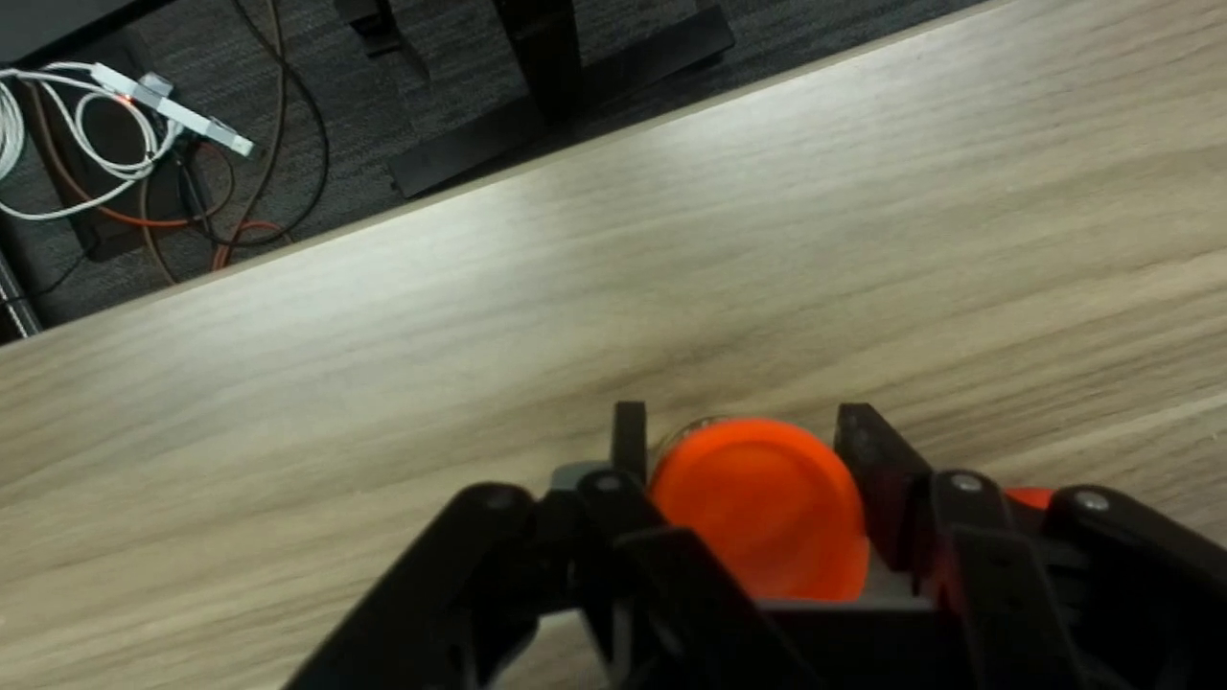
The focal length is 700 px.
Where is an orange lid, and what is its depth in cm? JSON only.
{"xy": [752, 482], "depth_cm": 15.2}
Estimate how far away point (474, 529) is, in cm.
10.9
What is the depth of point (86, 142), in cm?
122.4
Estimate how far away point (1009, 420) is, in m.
0.204
